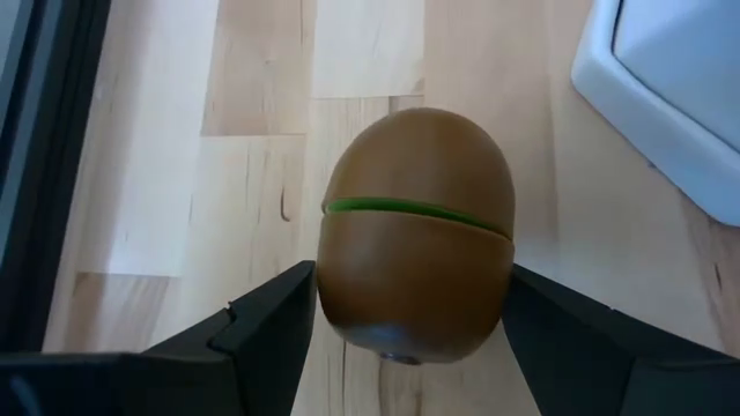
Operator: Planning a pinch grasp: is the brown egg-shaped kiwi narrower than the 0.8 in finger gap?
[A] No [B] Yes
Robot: A
